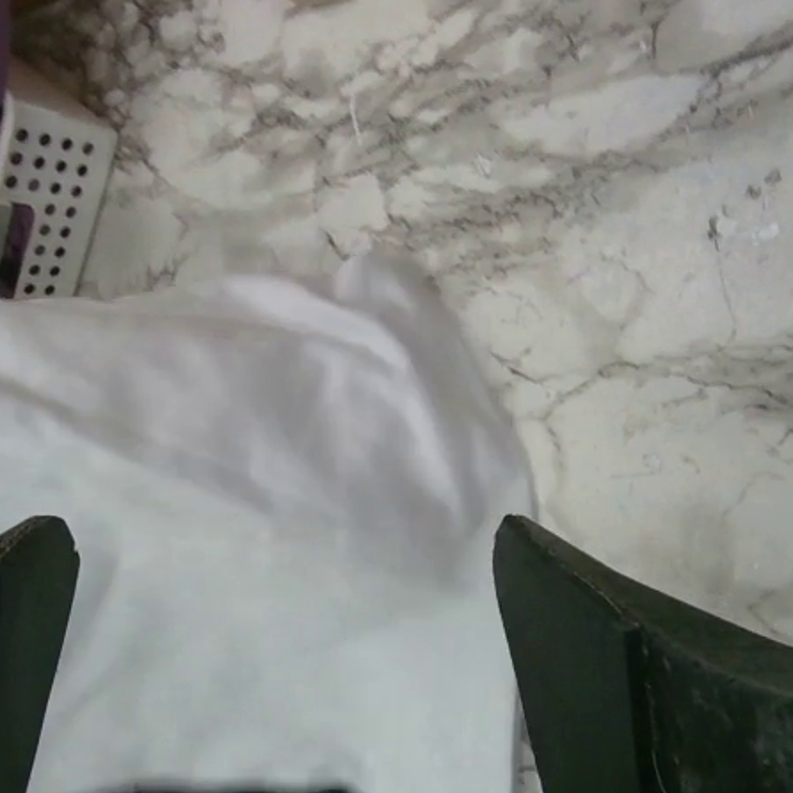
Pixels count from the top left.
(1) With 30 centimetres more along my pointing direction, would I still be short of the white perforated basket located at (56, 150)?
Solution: Yes.
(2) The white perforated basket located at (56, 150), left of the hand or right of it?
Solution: Left.
